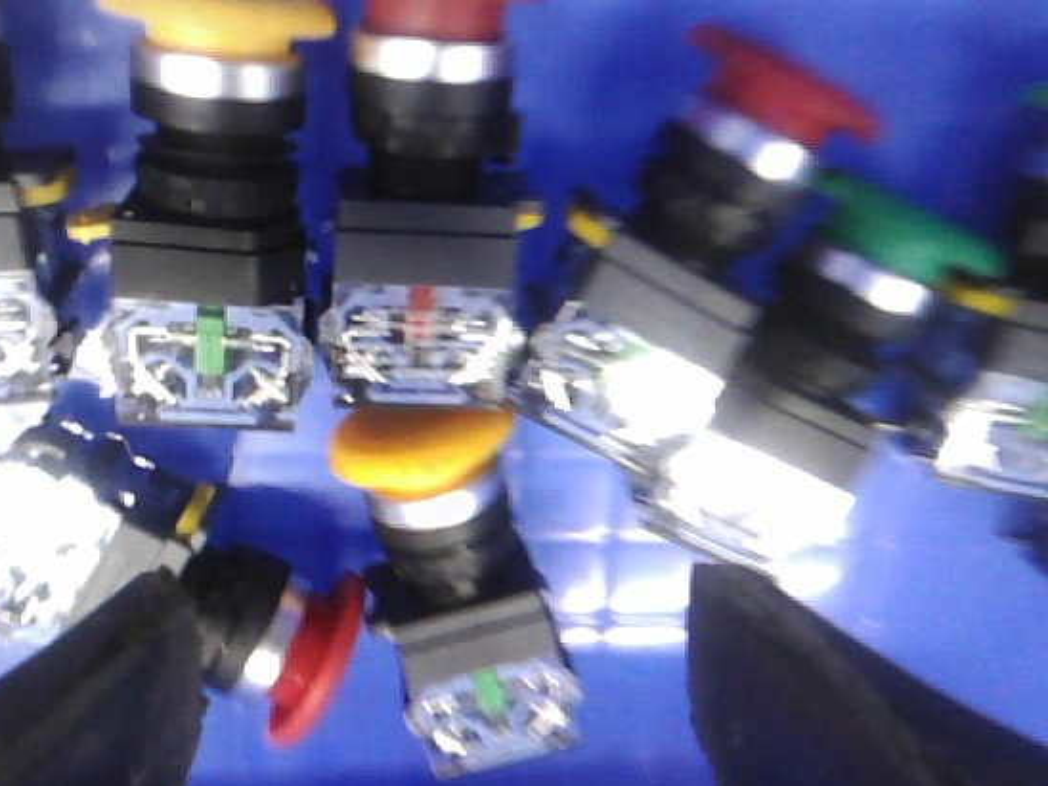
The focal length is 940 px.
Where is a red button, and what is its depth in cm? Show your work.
Pixel: (318, 660)
Endpoints: (284, 744), (351, 574)
Size in the image = sqrt((351 - 284)**2 + (744 - 574)**2) = 183 px
True size ~ 3.5 cm
Distance from the camera = focal length * true size / size in the image = 940 * 3.5 / 183 = 18.0 cm
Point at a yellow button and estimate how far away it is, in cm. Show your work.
Pixel: (419, 446)
Endpoints: (329, 453), (500, 453)
Size in the image = 500 - 329 = 171 px
True size ~ 3.2 cm
Distance from the camera = focal length * true size / size in the image = 940 * 3.2 / 171 = 17.6 cm
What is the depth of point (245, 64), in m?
0.145
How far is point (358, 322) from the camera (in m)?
0.159
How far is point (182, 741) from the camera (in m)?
0.110
